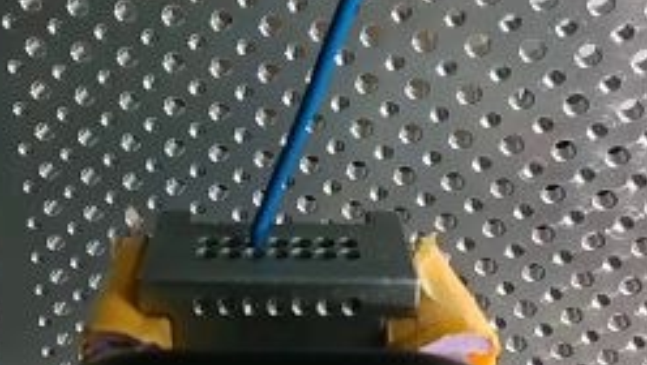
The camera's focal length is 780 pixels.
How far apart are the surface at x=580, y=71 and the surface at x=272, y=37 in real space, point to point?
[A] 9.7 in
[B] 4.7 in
[B]
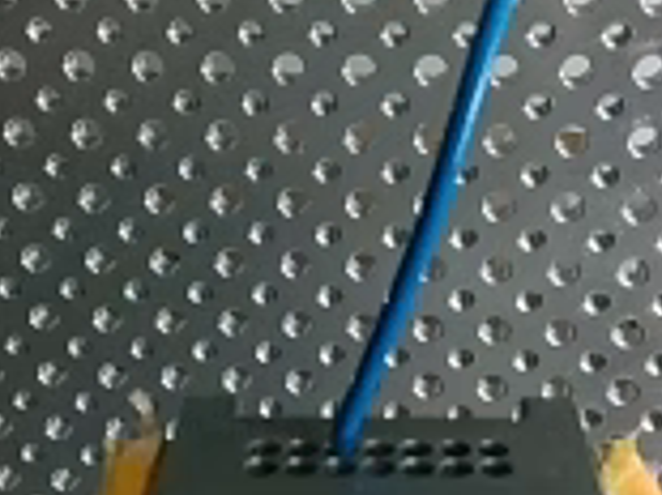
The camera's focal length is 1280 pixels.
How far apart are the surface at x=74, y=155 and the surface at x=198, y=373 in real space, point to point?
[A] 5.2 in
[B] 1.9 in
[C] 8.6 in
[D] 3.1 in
[D]
